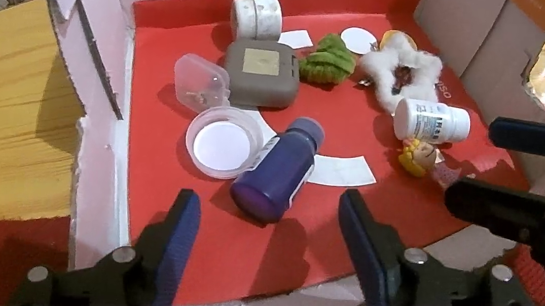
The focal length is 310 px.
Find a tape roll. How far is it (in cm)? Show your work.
Position in the image: (255, 15)
Opposite edges: (231, 18), (281, 18)
Apparent size = 281 - 231 = 50 px
Actual size ~ 3.4 cm
Distance from the camera = focal length * actual size / apparent size = 310 * 3.4 / 50 = 21.1 cm
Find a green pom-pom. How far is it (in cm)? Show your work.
Position in the image: (331, 63)
Opposite edges: (314, 51), (343, 80)
Apparent size = sqrt((343 - 314)**2 + (80 - 51)**2) = 41 px
Actual size ~ 2.7 cm
Distance from the camera = focal length * actual size / apparent size = 310 * 2.7 / 41 = 20.4 cm
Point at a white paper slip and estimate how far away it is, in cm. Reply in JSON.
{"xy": [300, 38], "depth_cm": 23.8}
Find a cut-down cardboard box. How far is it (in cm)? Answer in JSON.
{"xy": [489, 20], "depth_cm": 19.3}
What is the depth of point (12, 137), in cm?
16.4
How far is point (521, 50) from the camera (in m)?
0.169
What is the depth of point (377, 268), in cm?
7.3
